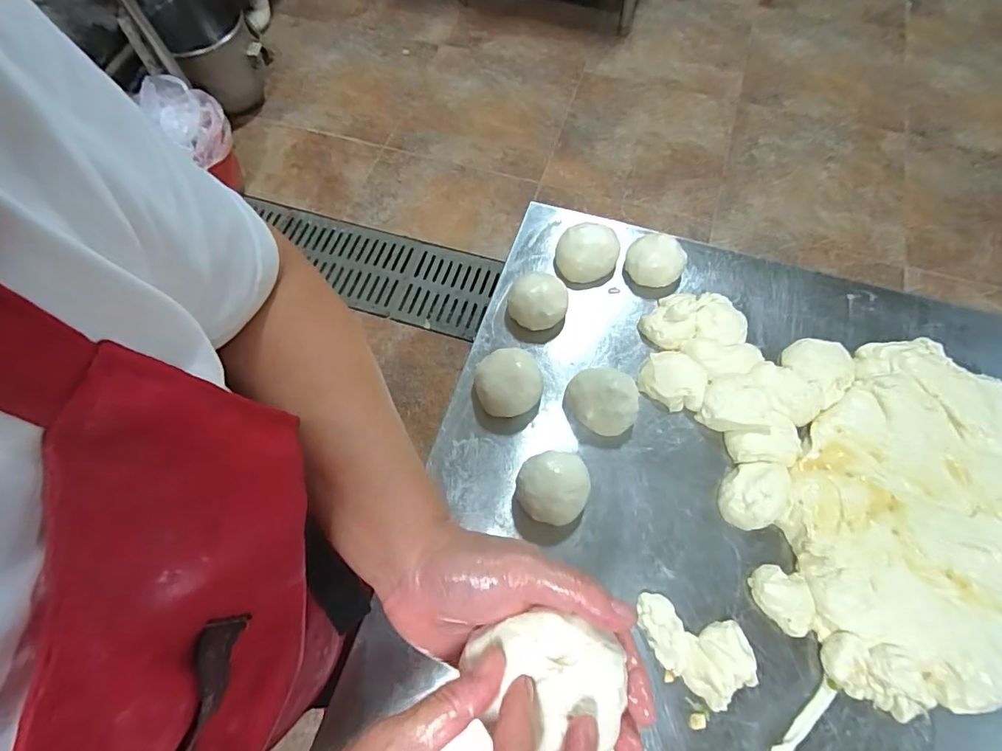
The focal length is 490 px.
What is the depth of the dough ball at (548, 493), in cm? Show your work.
Opposite edges: (515, 488), (590, 488)
True span ≈ 7.9 cm
Apparent span = 590 − 515 = 75 px
Distance from the camera = focal length × true span / apparent span = 490 × 7.9 / 75 = 51.6 cm
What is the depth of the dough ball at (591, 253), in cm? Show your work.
Opposite edges: (555, 253), (619, 253)
True span ≈ 8.4 cm
Apparent span = 619 − 555 = 64 px
Distance from the camera = focal length × true span / apparent span = 490 × 8.4 / 64 = 64.3 cm
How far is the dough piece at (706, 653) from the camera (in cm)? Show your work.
Opposite edges: (641, 592), (753, 687)
True span ≈ 14.0 cm
Apparent span = √((753 − 641)² + (687 − 592)²) = 147 px
Distance from the camera = focal length × true span / apparent span = 490 × 14.0 / 147 = 46.7 cm
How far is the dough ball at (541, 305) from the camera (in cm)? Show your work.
Opposite edges: (506, 301), (568, 301)
True span ≈ 7.7 cm
Apparent span = 568 − 506 = 62 px
Distance from the camera = focal length × true span / apparent span = 490 × 7.7 / 62 = 60.9 cm
